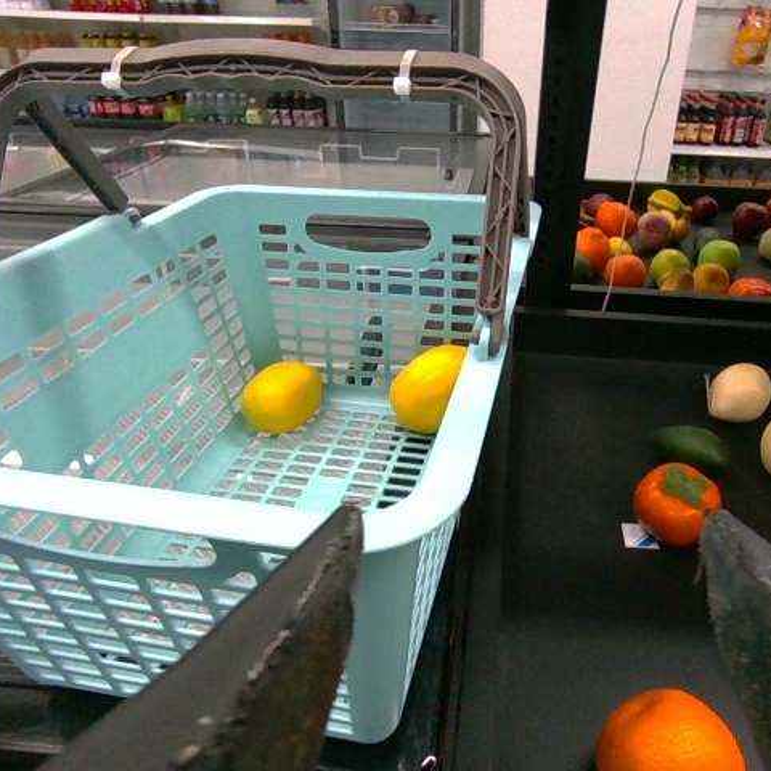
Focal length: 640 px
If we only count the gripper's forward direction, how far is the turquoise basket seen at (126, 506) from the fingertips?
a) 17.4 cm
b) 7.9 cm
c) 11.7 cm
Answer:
b
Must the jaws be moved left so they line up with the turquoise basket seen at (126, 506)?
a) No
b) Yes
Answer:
b
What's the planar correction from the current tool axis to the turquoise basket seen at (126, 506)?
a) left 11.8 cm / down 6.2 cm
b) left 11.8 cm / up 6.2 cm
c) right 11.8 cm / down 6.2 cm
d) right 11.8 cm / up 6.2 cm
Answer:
a
